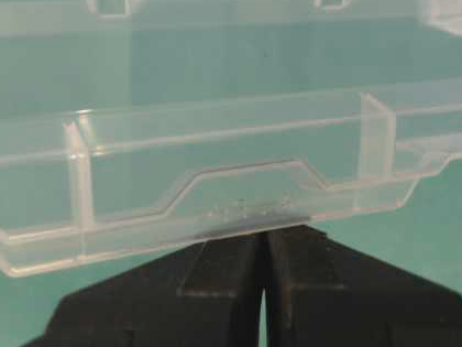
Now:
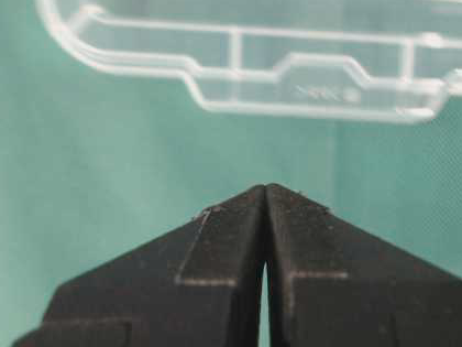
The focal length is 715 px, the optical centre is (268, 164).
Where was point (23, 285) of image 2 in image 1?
out of view
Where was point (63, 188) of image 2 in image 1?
out of view
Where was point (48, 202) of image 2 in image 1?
out of view
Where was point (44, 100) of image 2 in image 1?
out of view
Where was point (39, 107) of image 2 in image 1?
out of view
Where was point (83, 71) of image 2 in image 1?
out of view
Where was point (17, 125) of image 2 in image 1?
out of view
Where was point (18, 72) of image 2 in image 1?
out of view
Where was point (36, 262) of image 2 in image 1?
out of view
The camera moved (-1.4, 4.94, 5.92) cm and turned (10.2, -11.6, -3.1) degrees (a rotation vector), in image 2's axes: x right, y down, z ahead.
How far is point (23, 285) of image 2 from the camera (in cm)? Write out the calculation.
In image 1: out of view, so can't triangulate
Depth by eye ~ 27.2 cm
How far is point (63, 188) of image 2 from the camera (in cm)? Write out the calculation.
In image 1: out of view, so can't triangulate
Depth by eye ~ 26.8 cm
